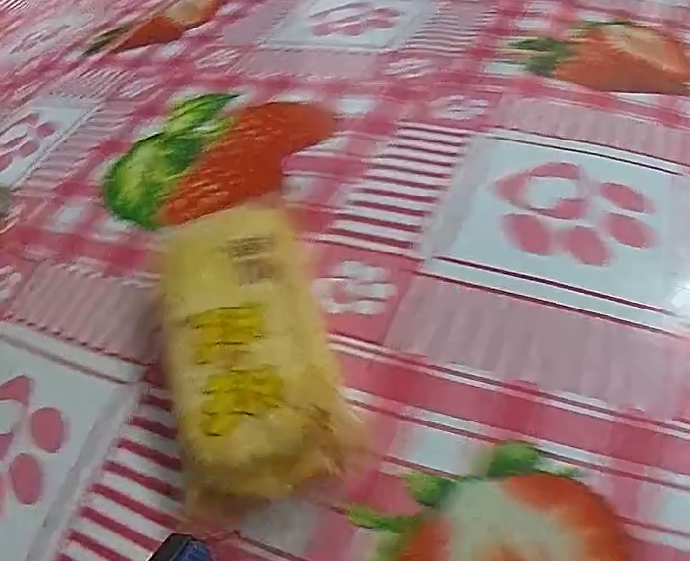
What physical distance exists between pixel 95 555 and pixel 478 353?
0.100 m

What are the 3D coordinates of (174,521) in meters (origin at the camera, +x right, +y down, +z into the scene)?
(-0.039, 0.050, 0.120)

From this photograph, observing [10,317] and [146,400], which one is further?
[10,317]

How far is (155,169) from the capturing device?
214 mm

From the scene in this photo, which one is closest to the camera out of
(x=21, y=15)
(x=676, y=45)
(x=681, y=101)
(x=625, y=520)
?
(x=625, y=520)

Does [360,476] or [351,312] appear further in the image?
[351,312]

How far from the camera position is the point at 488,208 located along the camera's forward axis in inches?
6.72

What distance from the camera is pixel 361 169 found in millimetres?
192

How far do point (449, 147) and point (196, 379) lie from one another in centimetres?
11.4

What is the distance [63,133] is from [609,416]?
25.2cm

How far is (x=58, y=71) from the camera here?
12.27 inches

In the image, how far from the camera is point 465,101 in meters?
0.214

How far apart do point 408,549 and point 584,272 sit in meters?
0.085

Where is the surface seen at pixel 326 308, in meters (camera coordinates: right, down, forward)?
(-0.005, 0.007, 0.154)

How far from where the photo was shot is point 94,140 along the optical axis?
241mm

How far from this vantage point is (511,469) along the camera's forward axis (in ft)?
0.382

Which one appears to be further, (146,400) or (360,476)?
(146,400)

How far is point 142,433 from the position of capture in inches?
5.40

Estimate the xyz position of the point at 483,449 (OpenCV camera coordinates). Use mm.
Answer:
(29, 35, 121)

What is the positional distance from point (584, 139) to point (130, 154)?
0.168m

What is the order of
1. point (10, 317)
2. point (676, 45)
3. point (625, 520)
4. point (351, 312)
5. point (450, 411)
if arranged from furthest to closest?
point (676, 45) → point (10, 317) → point (351, 312) → point (450, 411) → point (625, 520)

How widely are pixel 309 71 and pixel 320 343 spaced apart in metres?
0.157

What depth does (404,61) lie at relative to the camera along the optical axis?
0.798ft
